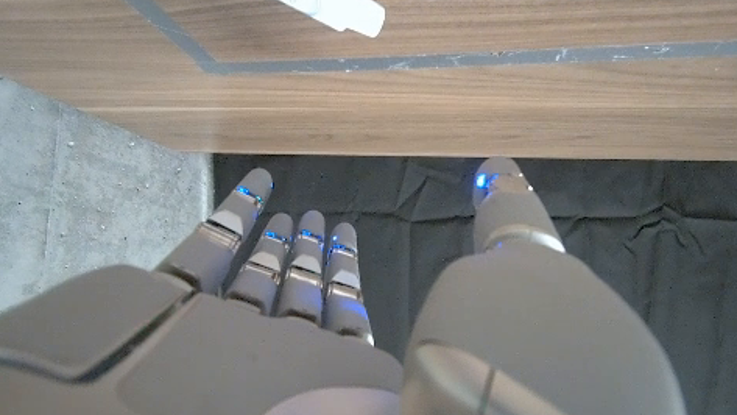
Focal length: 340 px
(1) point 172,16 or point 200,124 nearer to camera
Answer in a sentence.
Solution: Of the two, point 172,16 and point 200,124, the one nearest the camera is point 172,16.
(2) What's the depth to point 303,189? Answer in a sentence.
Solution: Point 303,189 is at a depth of 0.629 meters.
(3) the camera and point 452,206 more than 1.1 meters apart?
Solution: no
